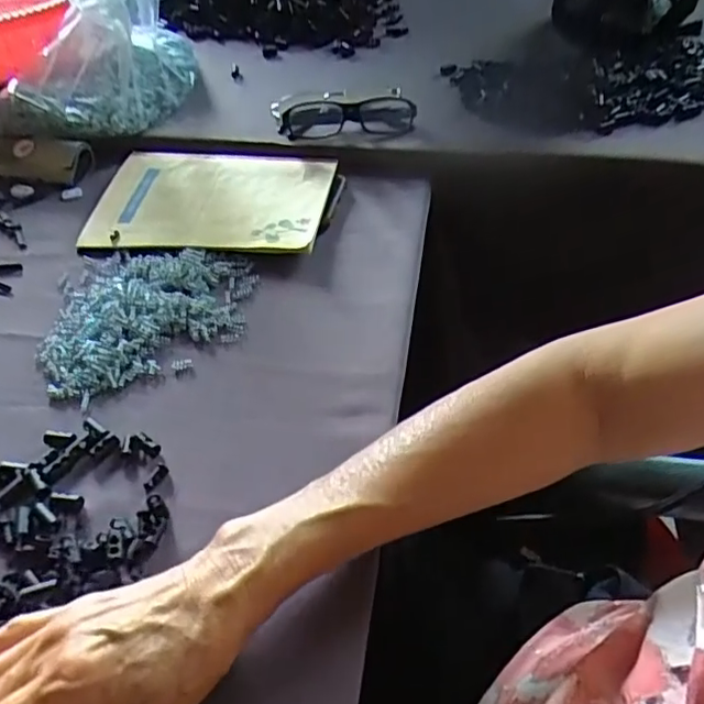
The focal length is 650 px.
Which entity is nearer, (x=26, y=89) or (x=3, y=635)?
(x=3, y=635)

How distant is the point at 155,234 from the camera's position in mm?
551

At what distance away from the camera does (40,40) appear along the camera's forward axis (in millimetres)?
715

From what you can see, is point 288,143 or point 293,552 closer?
point 293,552

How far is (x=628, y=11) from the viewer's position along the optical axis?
75.6 centimetres

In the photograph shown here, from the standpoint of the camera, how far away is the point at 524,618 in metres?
0.45

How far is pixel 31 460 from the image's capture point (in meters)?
0.41

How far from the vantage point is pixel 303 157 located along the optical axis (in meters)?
0.63

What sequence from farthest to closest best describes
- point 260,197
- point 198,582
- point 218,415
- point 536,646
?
point 260,197 > point 218,415 > point 536,646 > point 198,582

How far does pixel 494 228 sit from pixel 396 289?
0.546 feet

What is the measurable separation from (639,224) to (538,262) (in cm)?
9.8

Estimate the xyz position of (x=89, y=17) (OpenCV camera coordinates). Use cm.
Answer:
(-25.5, -32.5, 62.8)

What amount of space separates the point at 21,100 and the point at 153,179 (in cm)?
16.7

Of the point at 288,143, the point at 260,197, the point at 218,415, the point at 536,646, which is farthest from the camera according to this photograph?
the point at 288,143

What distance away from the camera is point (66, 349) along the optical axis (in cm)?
46.7

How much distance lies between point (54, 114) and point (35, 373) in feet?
1.02

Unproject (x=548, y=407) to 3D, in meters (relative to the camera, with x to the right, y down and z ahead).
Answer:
(0.100, 0.028, 0.328)

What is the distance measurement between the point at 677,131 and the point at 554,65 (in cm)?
14.7

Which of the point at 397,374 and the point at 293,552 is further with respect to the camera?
the point at 397,374

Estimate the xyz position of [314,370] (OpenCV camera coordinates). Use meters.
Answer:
(-0.026, 0.013, 0.451)

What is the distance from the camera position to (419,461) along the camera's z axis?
32.5 centimetres

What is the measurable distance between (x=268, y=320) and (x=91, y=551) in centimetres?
20.5

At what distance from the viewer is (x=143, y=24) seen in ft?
2.21
